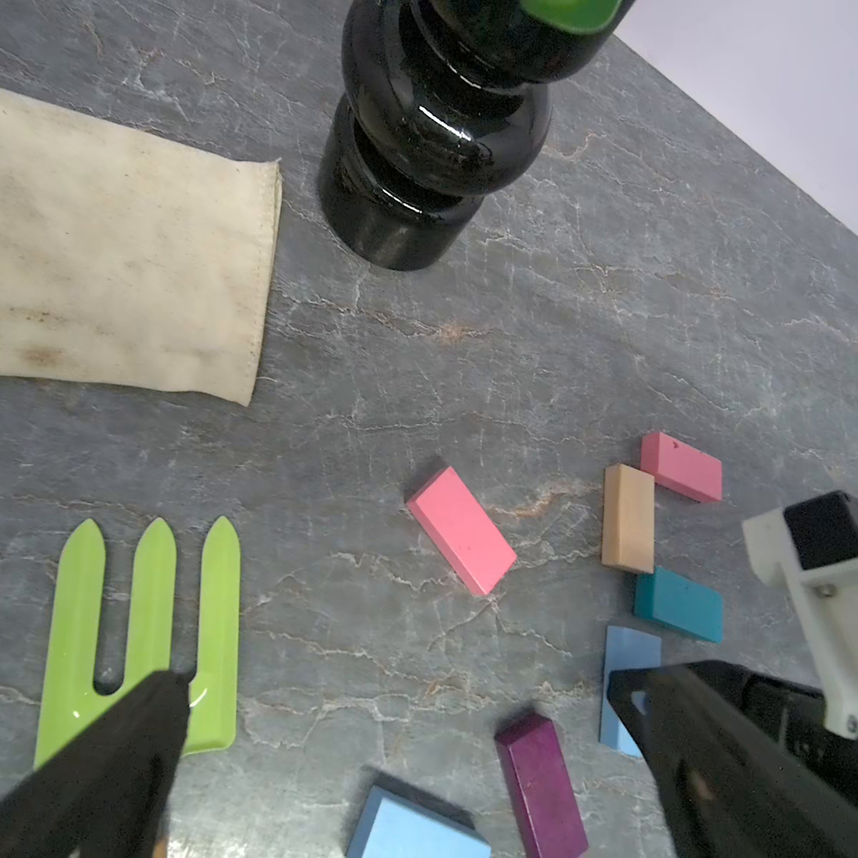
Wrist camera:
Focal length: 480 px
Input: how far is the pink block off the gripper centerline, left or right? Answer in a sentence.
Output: The left/right displacement of the pink block relative to the tool tip is 19.0 centimetres to the right.
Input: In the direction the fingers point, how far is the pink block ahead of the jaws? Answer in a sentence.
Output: Along the gripper's pointing direction, the pink block lies ahead of the fingertips by 21.8 centimetres.
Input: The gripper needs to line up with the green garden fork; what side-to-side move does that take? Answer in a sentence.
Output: The lateral move that lines the hand up with the green garden fork is 10.5 centimetres to the left.
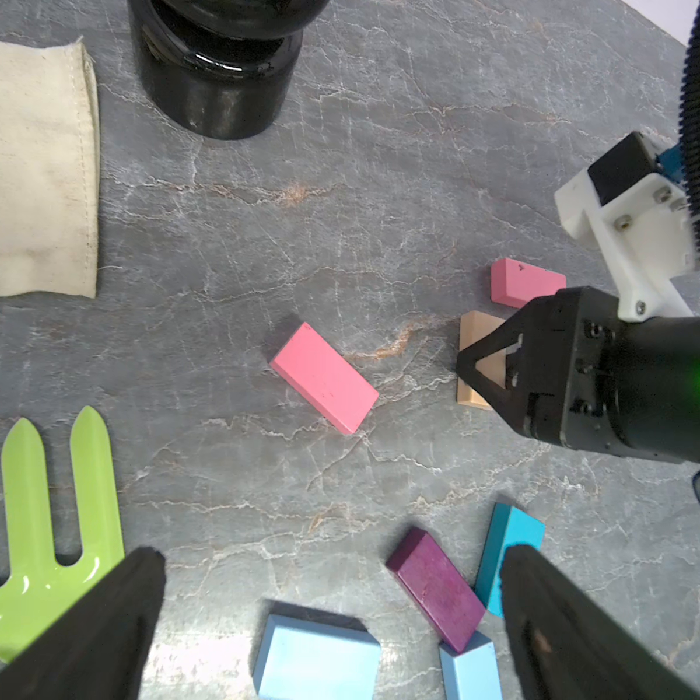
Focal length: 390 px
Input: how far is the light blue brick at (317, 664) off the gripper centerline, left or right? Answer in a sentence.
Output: The left/right displacement of the light blue brick at (317, 664) relative to the tool tip is 0.3 centimetres to the left.
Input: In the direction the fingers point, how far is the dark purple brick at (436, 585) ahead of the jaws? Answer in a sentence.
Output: Along the gripper's pointing direction, the dark purple brick at (436, 585) lies ahead of the fingertips by 8.0 centimetres.
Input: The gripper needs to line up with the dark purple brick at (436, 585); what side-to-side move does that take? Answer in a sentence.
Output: The lateral move that lines the hand up with the dark purple brick at (436, 585) is 6.5 centimetres to the right.
